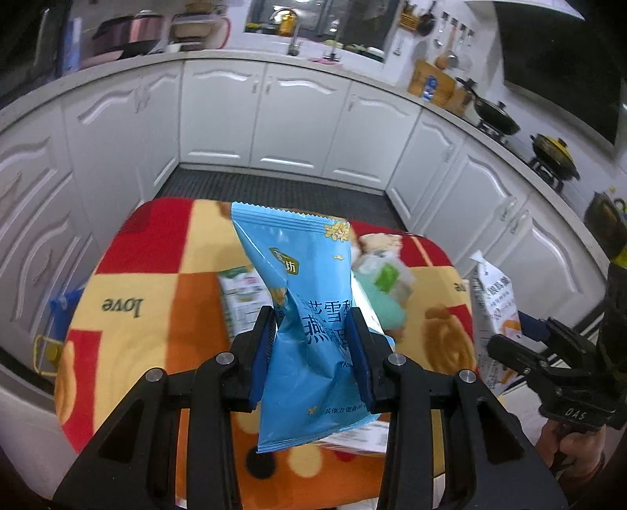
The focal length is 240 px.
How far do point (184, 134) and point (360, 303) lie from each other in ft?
4.83

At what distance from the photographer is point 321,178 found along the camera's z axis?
1501 mm

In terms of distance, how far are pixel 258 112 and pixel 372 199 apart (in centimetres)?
91.9

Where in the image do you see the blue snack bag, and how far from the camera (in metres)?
(309, 325), 0.104 metres

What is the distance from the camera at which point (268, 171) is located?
1423 mm

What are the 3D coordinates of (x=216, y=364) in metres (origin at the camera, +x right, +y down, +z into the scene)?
(-0.033, 0.038, 0.075)

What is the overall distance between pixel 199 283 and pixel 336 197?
1.30m

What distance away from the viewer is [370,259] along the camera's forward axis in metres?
0.29

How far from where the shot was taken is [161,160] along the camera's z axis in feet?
3.28

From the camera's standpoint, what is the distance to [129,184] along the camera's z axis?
2.368 feet

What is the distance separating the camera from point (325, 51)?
122.0 centimetres

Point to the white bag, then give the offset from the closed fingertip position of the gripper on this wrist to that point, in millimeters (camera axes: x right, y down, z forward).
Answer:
(493, 309), offset (137, 5, 7)

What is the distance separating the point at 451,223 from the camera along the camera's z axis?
3.200 ft

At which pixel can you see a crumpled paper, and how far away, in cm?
[378,243], 33.7 cm

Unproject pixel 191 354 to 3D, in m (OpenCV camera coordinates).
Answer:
(-0.118, 0.097, 0.206)

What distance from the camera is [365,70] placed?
1374 millimetres

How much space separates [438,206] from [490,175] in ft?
1.18

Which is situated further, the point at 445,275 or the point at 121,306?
the point at 445,275

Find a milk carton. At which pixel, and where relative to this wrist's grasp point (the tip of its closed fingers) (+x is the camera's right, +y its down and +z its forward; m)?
(241, 297), offset (-0.066, 0.005, 0.092)

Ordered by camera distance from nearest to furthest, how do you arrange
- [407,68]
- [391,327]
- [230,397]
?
[230,397], [391,327], [407,68]

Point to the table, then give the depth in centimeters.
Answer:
[156, 283], 24.6 centimeters

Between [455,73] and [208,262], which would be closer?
[208,262]
